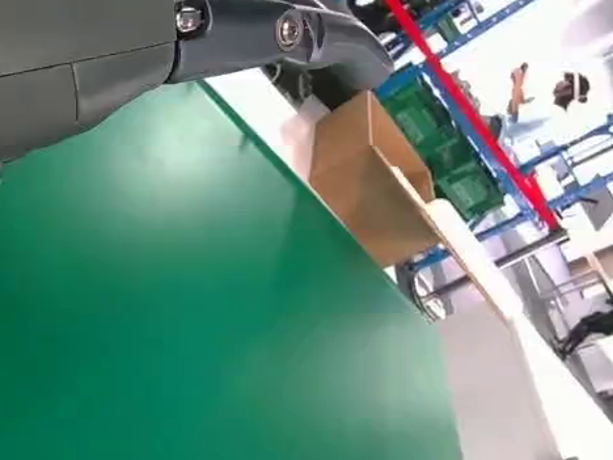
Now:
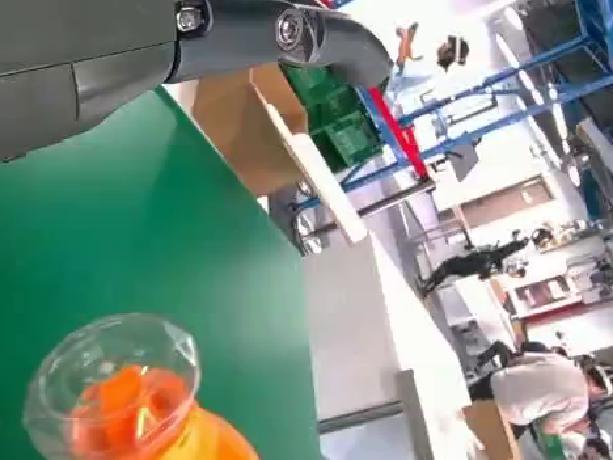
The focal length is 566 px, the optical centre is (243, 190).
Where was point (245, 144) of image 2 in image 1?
[367, 210]
